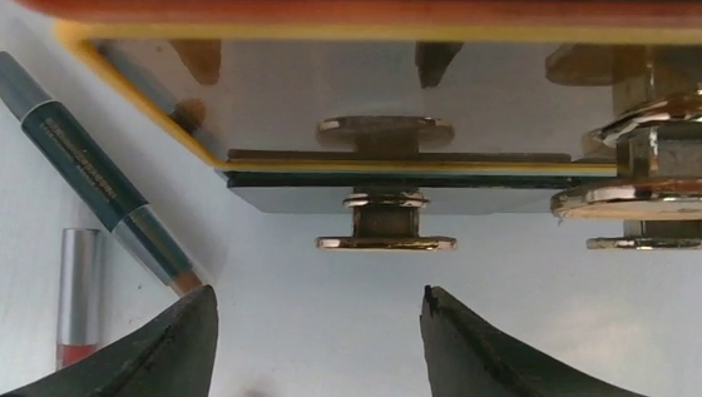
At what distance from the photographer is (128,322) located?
0.186m

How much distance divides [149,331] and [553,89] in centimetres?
8.7

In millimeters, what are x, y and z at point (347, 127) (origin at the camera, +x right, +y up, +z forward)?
(-1, 13, 104)

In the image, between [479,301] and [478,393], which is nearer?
[478,393]

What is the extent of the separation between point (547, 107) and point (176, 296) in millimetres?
144

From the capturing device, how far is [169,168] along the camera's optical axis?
0.633 ft

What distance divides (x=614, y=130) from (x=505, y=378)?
0.046 metres

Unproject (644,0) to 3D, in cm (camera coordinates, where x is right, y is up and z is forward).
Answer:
(3.4, 2.3, 6.5)

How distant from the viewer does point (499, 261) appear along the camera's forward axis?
194 mm

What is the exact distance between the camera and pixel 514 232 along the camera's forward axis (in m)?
0.196

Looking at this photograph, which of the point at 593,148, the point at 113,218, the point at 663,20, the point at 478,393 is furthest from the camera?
the point at 113,218

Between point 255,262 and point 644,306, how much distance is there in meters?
0.140

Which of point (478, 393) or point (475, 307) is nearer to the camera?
point (478, 393)

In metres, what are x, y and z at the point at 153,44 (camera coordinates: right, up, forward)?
(-0.025, 0.019, 0.068)

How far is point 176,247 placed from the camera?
0.180 metres

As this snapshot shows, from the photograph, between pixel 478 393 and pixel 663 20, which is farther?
pixel 478 393

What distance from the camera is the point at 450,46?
7.0 cm

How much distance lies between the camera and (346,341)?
0.188 metres

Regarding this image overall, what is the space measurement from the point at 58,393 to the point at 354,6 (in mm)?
67

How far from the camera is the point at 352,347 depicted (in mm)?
188

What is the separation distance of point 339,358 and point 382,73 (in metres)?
0.132

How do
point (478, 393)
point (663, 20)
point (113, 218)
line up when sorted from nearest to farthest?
point (663, 20)
point (478, 393)
point (113, 218)

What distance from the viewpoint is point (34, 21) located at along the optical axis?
0.197m
